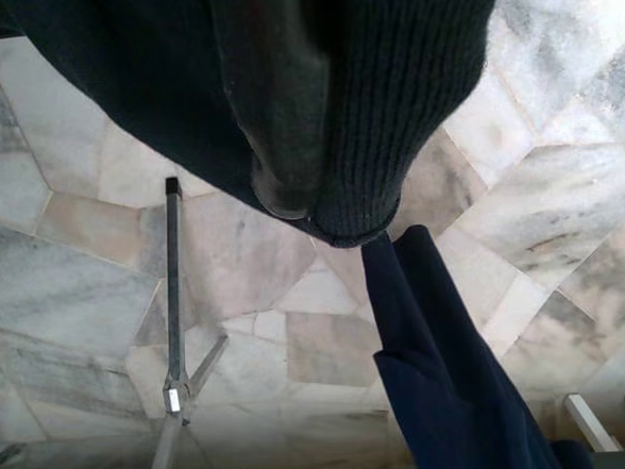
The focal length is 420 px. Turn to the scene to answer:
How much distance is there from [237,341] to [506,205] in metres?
0.658

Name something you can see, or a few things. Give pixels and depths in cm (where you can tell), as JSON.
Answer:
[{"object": "pale veined marble tile floor", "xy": [67, 284], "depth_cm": 88.6}, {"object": "thin silver metal rack leg", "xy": [171, 295], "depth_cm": 69.2}, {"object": "navy blue garment", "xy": [438, 369]}, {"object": "grey-green rounded strip", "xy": [277, 113]}]

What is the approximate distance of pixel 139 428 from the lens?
114.8 centimetres

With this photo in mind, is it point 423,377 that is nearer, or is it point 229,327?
point 423,377

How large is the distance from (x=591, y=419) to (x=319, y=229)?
140.3 centimetres

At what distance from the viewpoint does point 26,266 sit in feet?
2.808

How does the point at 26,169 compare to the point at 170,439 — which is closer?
the point at 170,439

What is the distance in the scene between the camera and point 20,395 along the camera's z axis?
3.422 ft

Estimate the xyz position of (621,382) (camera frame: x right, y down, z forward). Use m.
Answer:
(0.887, 0.425, 1.228)

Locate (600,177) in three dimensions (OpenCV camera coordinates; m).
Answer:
(0.563, -0.113, 0.837)

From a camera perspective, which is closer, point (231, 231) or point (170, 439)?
point (170, 439)

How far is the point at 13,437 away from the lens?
3.700 feet

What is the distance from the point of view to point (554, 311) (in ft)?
3.409

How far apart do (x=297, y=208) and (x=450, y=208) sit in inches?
31.77

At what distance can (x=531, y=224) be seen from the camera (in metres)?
0.888

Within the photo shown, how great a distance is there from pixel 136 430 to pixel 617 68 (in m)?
1.345

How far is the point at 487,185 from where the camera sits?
2.699 ft

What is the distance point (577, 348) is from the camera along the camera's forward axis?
3.695 ft
